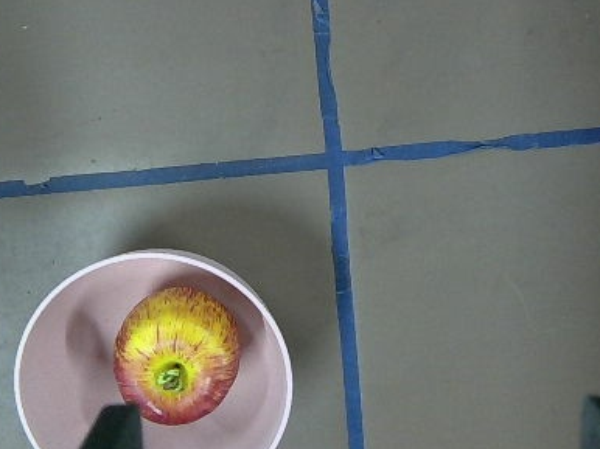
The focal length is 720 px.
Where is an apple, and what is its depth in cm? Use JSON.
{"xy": [177, 351], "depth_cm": 38.6}
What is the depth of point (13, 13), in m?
0.424
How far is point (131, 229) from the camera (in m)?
0.445
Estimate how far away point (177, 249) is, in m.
0.447
